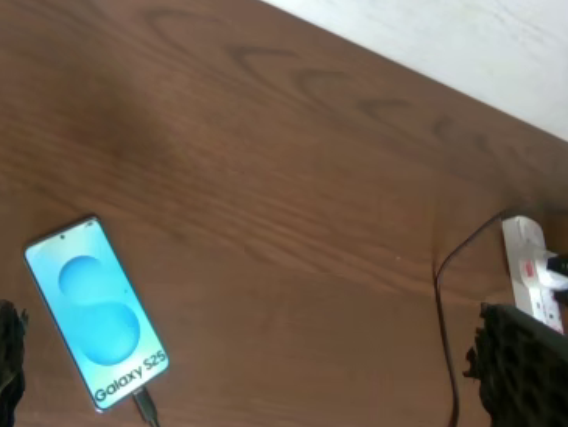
Q: Tell me how wide the phone is.
A: 262 mm
B: 65 mm
C: 165 mm
D: 103 mm
A: B
Q: What is the longest dimension of the phone?
A: 607 mm
B: 298 mm
C: 146 mm
A: C
Q: So how far away from us is the phone in this picture?
A: 767 mm
B: 425 mm
C: 1387 mm
A: B
